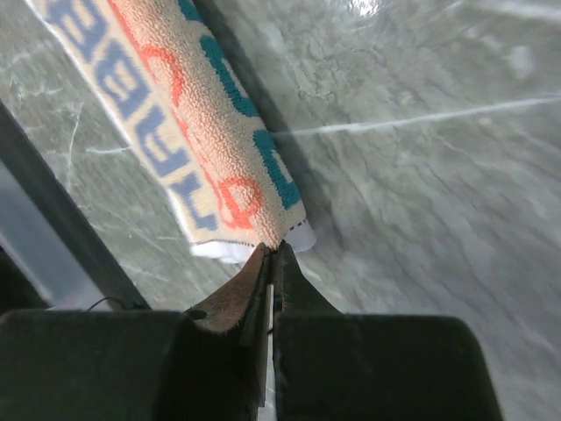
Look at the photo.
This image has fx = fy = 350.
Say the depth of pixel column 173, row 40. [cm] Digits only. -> 13.9
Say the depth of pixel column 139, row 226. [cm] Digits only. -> 29.6
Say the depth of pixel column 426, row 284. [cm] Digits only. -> 15.3
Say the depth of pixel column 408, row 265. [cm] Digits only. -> 15.3
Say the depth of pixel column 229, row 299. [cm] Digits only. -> 8.6
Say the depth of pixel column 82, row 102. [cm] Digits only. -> 25.1
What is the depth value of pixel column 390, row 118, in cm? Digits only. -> 12.7
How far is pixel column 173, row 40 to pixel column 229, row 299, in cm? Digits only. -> 11.0
